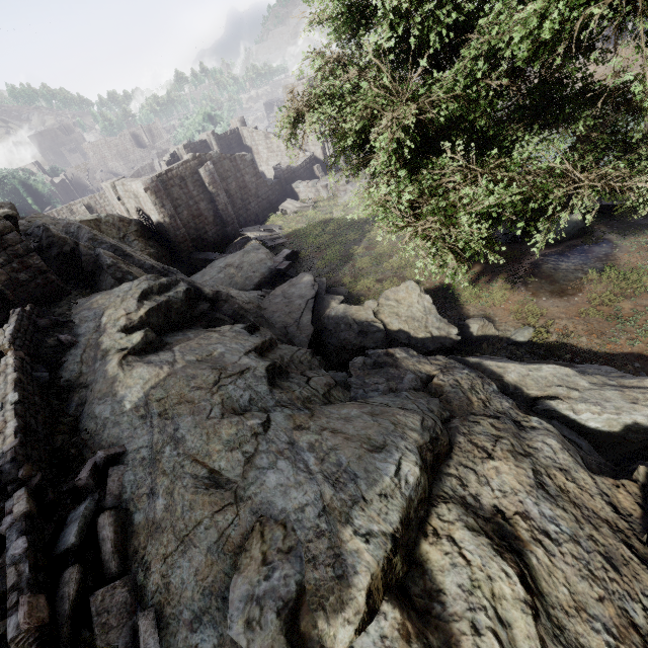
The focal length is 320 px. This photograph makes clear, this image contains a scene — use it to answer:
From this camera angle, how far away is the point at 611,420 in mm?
6453

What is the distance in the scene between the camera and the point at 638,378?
23.1ft

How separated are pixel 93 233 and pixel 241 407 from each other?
14.1 meters

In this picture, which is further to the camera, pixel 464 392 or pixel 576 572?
pixel 464 392

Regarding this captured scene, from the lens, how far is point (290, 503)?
12.4 feet

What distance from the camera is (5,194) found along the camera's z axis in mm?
52250

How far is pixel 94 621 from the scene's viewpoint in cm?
324

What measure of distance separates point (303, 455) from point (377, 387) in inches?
112

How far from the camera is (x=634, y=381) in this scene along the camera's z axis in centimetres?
698

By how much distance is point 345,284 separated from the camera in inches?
716

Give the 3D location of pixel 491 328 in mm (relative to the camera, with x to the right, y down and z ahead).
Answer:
(6251, 170, 12086)

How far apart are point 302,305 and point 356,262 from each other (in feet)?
22.0

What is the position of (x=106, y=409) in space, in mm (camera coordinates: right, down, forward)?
(-3930, 1548, 5863)

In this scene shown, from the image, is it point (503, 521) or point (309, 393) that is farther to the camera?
point (309, 393)

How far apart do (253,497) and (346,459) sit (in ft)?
4.04

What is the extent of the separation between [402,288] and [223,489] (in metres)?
9.76

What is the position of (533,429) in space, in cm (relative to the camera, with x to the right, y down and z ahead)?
(368, 186, 571)

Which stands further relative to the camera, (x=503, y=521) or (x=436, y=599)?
(x=503, y=521)

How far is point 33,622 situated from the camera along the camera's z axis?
290cm

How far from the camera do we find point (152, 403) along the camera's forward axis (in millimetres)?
5660

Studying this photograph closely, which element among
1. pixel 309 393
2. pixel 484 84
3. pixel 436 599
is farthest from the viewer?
pixel 484 84

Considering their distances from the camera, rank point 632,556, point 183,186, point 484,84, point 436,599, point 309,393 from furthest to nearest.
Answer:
1. point 183,186
2. point 484,84
3. point 309,393
4. point 632,556
5. point 436,599

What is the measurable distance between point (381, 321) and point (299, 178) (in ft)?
95.3
